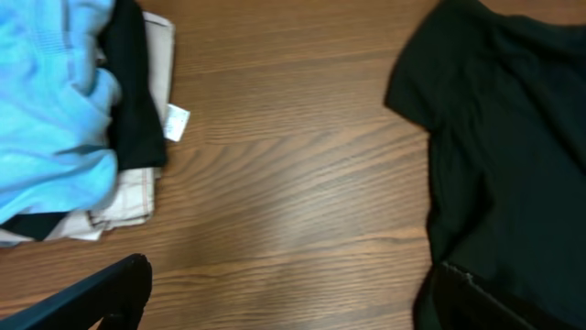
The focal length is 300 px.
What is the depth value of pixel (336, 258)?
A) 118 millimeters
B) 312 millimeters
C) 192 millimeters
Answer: B) 312 millimeters
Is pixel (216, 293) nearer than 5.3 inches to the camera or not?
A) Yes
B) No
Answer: B) No
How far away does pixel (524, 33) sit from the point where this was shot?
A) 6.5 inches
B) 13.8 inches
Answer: B) 13.8 inches
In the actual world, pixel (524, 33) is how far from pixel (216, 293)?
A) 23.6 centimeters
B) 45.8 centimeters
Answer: B) 45.8 centimeters
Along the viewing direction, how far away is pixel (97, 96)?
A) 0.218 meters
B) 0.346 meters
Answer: A) 0.218 meters
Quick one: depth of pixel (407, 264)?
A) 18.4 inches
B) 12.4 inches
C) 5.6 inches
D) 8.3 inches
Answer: B) 12.4 inches
